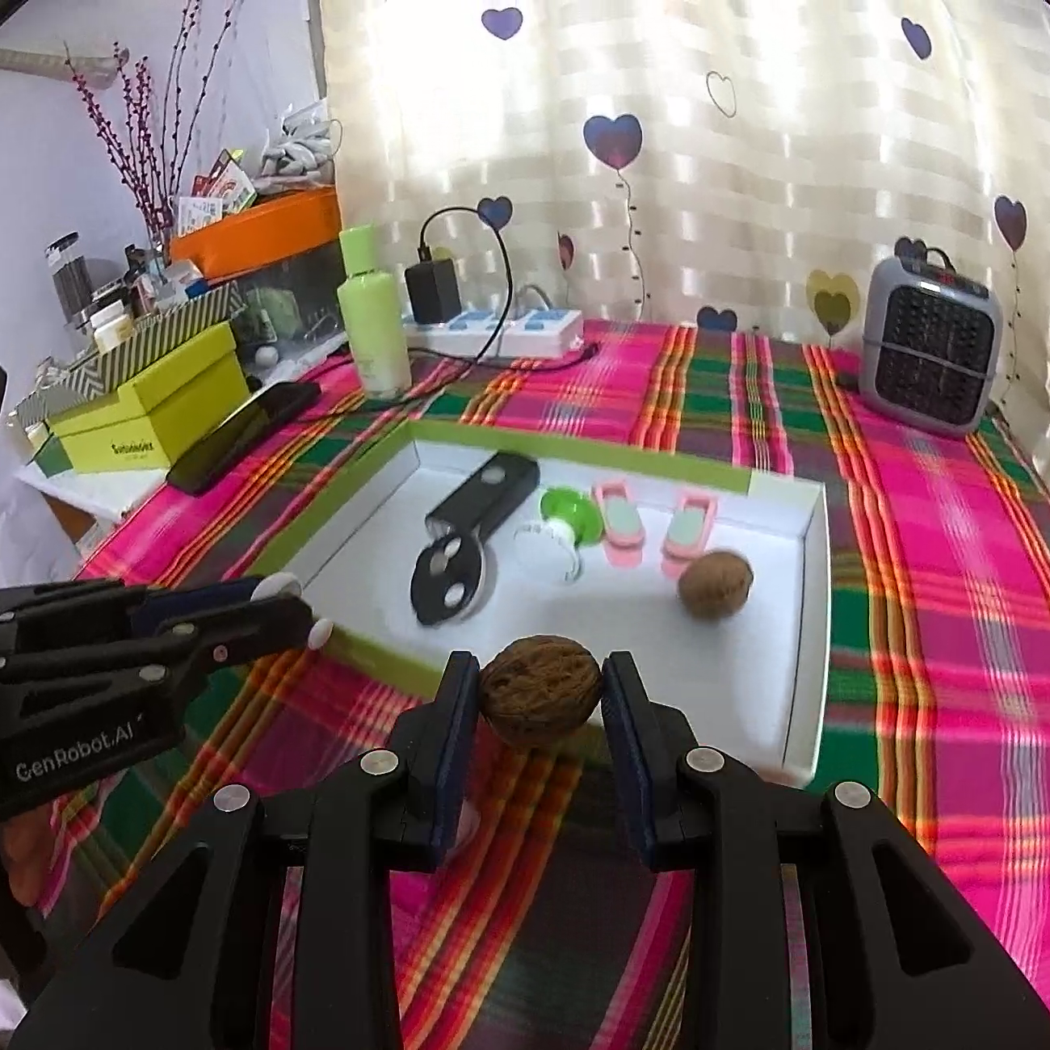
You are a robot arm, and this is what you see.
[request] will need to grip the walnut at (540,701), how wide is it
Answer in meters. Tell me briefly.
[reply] 0.029 metres
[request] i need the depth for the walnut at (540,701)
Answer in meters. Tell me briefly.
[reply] Approximately 0.105 metres.
